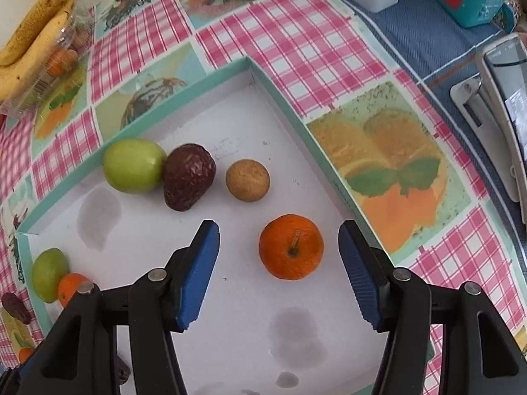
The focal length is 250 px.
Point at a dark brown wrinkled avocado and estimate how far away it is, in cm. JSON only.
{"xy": [189, 168], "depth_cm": 14.1}
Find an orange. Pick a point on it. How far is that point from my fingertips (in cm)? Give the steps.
Where the fingertips would meet: pixel (279, 230), depth ≈ 12.9 cm
Orange: pixel (290, 241), depth ≈ 12.5 cm
Ahead = object depth − fingertip depth = 12.5 − 12.9 = -0.4 cm
Right of the fingertips ≈ 0.6 cm
Down from the fingertips ≈ 0.5 cm
Straight-line distance = √(ahead² + right² + down²) = √((-0.4)² + 0.6² + 0.5²) = 0.9 cm
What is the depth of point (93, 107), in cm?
19.9
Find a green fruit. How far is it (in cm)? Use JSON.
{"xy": [132, 162], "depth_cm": 14.4}
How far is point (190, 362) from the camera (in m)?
0.13
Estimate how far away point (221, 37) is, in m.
0.20
